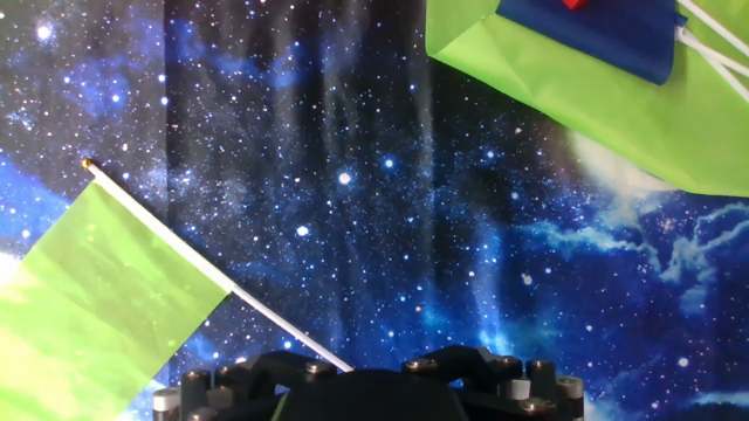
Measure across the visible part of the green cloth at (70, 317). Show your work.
True span: about 13.4 cm
Edges: (18, 270), (146, 384)
Apparent span = sqrt((146 - 18)^2 + (384 - 270)^2) = 171 px
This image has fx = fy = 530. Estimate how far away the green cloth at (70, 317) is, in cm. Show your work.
Distance from the camera = focal length * true span / apparent span = 530 * 13.4 / 171 = 41.5 cm
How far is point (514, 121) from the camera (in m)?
0.42
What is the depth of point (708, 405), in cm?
42.4
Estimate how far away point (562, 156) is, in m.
0.42
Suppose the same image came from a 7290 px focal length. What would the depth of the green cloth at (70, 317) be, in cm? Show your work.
Distance from the camera = focal length * true span / apparent span = 7290 * 13.4 / 171 = 571.3 cm
